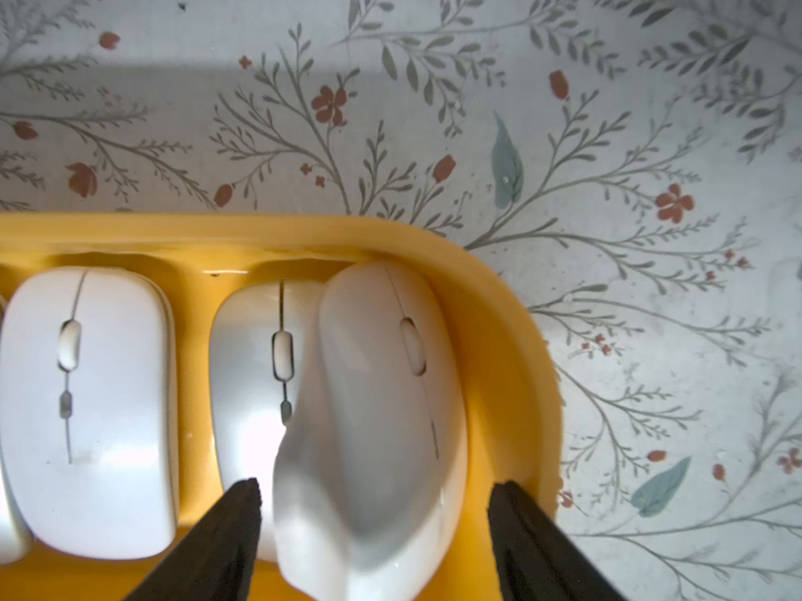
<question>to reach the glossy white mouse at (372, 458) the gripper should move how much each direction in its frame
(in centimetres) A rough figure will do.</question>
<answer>0 to the left, 1 up and 0 forward</answer>
